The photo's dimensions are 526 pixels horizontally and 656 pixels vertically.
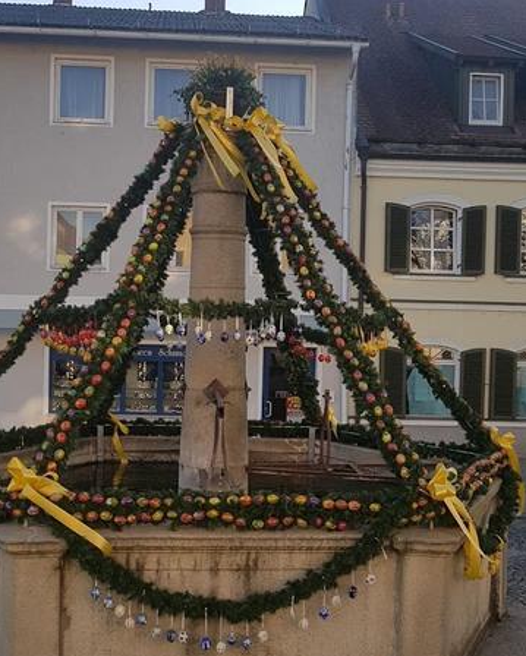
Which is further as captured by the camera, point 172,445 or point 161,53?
point 161,53

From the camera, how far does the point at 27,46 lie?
19.6 m

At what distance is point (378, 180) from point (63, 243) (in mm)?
7060

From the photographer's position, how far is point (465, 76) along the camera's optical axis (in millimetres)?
21330

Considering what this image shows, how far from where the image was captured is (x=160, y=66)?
19806 mm

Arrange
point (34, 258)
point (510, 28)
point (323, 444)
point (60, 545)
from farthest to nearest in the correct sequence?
1. point (510, 28)
2. point (34, 258)
3. point (323, 444)
4. point (60, 545)

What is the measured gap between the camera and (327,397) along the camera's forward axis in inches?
350

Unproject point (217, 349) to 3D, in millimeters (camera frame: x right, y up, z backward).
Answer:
(-359, -168, -7151)

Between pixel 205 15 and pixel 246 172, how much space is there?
17.1m

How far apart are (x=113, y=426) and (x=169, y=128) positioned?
384cm

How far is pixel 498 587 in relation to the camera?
7.80 m

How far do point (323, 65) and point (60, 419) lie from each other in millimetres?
15659

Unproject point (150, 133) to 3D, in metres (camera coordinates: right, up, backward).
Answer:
(-2.46, 4.24, -19.80)

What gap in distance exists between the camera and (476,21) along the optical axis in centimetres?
2604

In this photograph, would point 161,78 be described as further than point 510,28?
No

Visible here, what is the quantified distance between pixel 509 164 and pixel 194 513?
16381mm

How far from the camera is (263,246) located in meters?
8.18

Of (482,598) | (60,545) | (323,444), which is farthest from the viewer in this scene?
(323,444)

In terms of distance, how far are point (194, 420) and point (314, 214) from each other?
6.14 ft

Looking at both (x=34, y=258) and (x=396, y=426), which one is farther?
(x=34, y=258)

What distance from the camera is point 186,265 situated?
65.1ft

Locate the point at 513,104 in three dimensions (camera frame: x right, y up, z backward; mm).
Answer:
(5914, 5275, -21541)

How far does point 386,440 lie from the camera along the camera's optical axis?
19.5 ft
